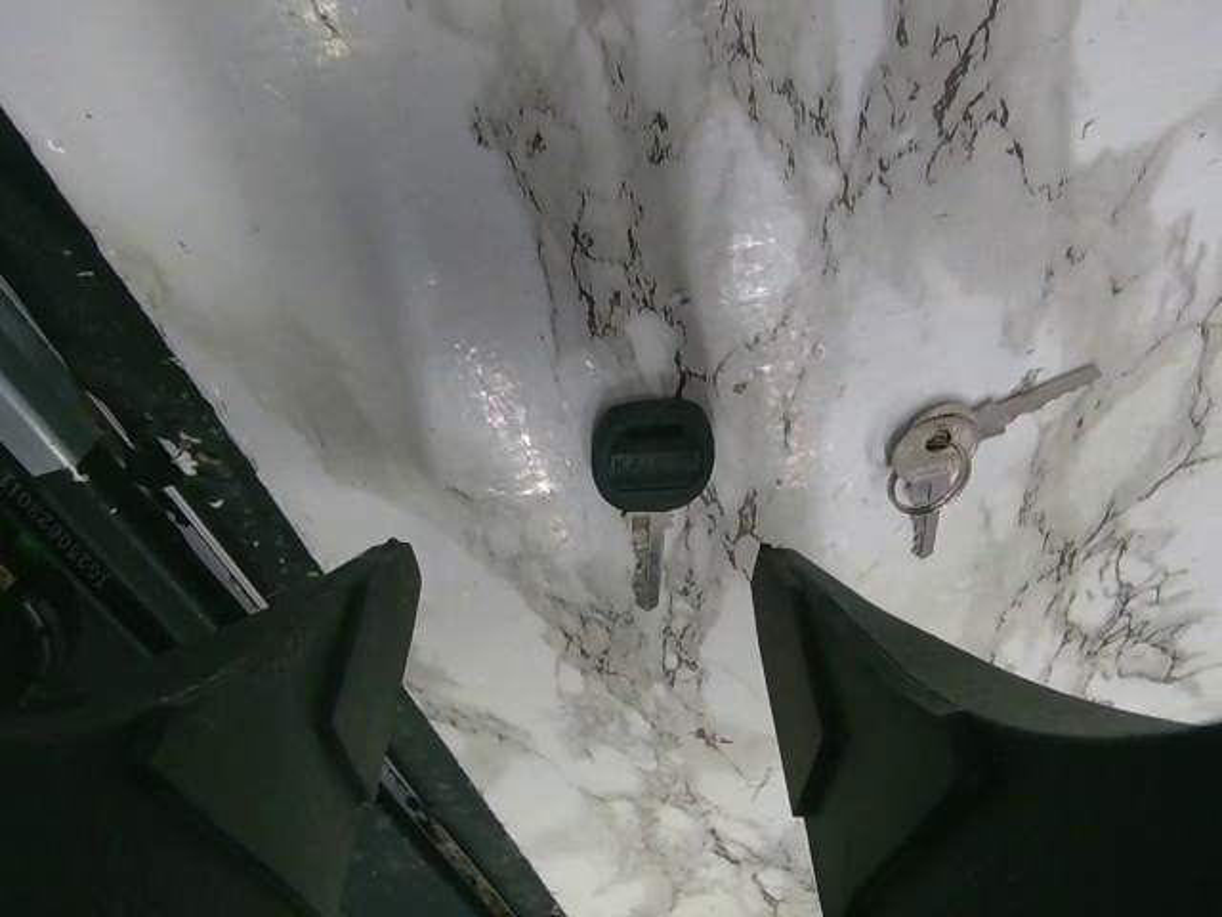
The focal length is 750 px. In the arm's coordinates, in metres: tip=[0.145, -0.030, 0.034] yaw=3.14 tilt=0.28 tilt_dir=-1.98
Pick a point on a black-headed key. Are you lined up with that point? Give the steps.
Black-headed key: at (652, 469)
Going straight down, the gripper lands at: (574, 485)
Gap right in the picture ≈ 0.016 m
Gap up in the picture ≈ 0.009 m
Picture right, in the arm's axes = (cos(yaw), sin(yaw)) = (cos(3.14), sin(3.14)) = (-1.000, 0.002)
Picture up, in the arm's axes = (-sin(yaw), cos(yaw)) = (-0.002, -1.000)
Move = gap right × picture right + gap up × picture up = 0.016 × (-1.000, 0.002) + 0.009 × (-0.002, -1.000) = (-0.016, -0.009) m
Target = tip + move = (0.145, -0.030) + (-0.016, -0.009) = (0.129, -0.039) m
Length of the move = √((-0.016)² + (-0.009)²) = 0.018 m
Lined up (within 0.02 m)? 0.018 < 0.02, so yes
